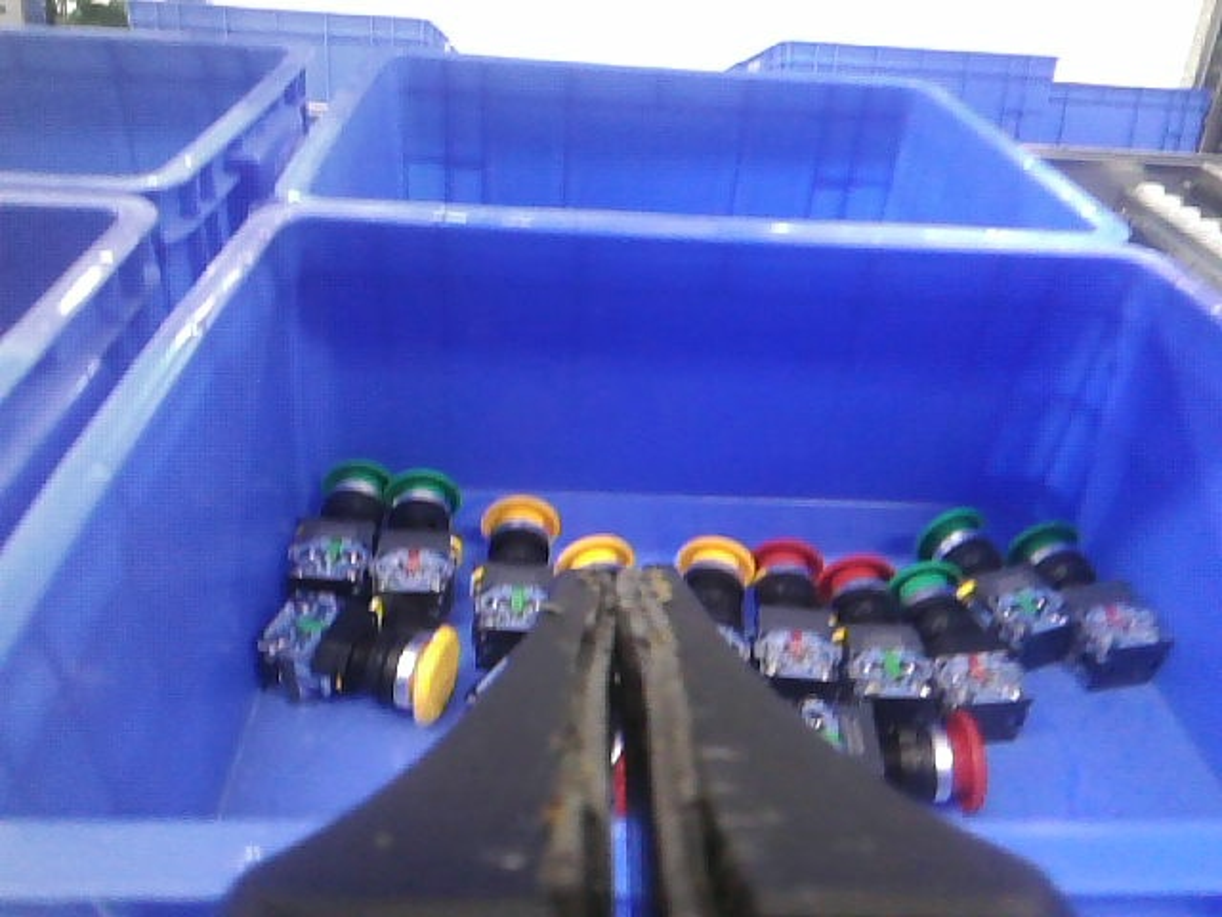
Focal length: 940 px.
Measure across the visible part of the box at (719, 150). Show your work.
Actual size ~ 42.5 cm
Edge pixels: (317, 126), (1051, 170)
Size in pixels = sqrt((1051 - 317)**2 + (170 - 126)**2) = 735 px
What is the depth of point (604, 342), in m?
0.459
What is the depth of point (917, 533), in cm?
50.6
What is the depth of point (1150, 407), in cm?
44.4
